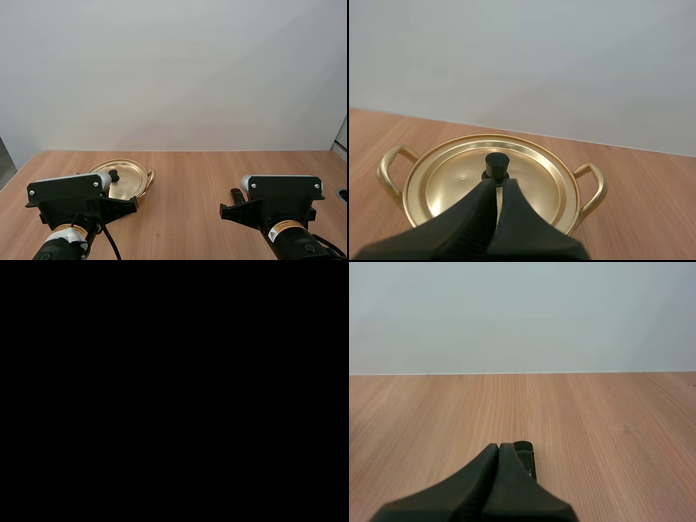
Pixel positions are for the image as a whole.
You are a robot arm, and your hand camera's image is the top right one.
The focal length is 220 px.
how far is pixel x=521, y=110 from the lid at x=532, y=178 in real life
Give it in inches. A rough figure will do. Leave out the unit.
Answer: 8
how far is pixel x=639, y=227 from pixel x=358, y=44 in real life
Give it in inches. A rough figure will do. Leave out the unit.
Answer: 20
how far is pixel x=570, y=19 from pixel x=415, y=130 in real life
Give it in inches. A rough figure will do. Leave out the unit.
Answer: 13
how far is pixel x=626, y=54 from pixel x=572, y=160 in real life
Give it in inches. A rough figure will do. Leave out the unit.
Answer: 8
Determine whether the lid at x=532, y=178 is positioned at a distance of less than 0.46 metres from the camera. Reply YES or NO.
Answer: YES
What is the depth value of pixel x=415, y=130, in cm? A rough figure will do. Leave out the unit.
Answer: 40
